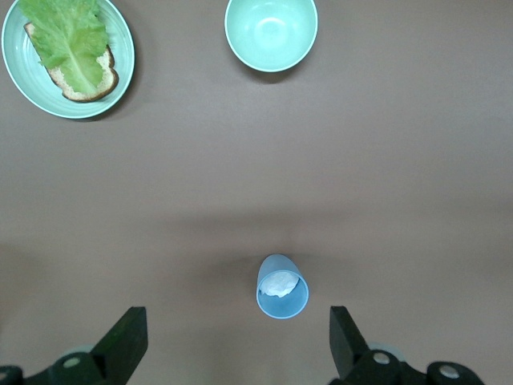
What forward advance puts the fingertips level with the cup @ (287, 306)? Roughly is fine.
Approx. 33 cm.
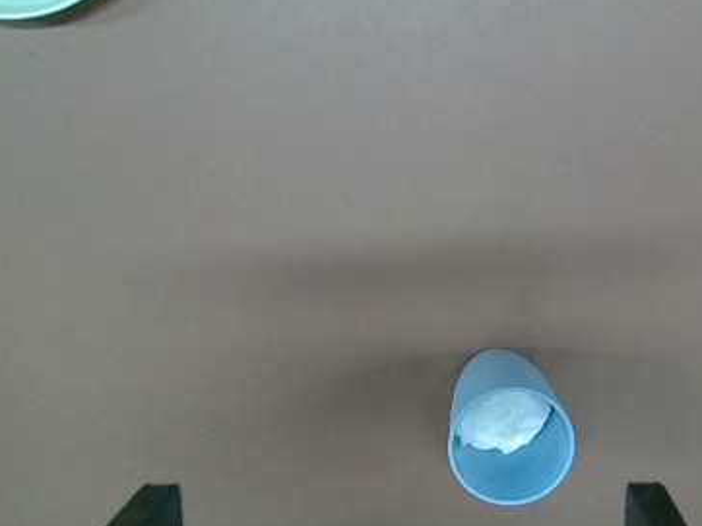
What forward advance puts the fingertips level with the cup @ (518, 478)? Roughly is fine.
Approx. 33 cm.
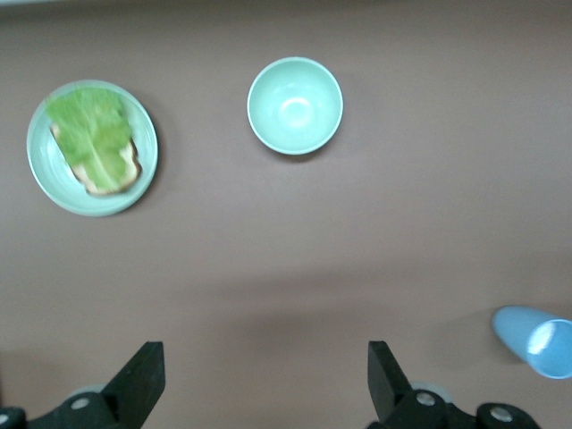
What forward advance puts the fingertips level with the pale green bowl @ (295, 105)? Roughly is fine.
Approx. 39 cm.
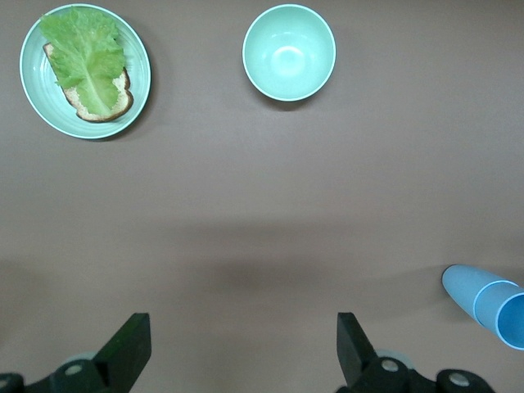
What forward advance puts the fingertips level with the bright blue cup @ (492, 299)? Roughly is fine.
Approx. 27 cm.
